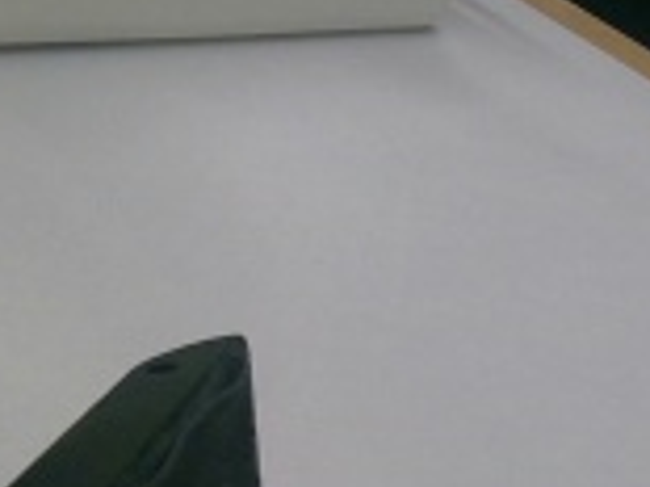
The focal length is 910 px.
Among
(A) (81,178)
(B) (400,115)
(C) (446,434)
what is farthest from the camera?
(B) (400,115)

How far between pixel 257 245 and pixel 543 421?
0.100 m

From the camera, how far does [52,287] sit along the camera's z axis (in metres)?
0.250

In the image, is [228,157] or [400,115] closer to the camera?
[228,157]

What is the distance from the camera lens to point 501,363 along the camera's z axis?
0.255 metres

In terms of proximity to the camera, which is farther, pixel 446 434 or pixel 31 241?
pixel 31 241

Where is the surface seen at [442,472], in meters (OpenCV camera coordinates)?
(0.028, 0.055, 0.217)

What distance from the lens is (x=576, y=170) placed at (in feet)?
1.208

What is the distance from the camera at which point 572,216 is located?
1.096ft

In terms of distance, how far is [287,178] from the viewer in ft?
1.036

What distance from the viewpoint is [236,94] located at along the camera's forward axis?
0.359 metres

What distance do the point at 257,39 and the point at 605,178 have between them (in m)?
0.157

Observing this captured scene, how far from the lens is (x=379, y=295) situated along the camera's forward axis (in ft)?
0.890

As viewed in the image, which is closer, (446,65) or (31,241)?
(31,241)

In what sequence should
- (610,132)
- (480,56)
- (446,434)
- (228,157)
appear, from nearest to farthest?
1. (446,434)
2. (228,157)
3. (610,132)
4. (480,56)

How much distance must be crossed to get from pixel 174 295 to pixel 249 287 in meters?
0.021

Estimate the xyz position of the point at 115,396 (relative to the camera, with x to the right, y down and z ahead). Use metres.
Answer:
(-0.018, 0.014, 0.086)

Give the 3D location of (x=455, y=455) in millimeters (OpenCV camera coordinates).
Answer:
(32, 53, 223)

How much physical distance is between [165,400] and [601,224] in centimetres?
27.8

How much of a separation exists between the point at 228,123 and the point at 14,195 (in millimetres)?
84

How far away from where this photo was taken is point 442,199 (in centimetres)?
32.6

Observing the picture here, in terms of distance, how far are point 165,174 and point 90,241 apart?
0.144 ft

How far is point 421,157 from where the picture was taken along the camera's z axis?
349 mm
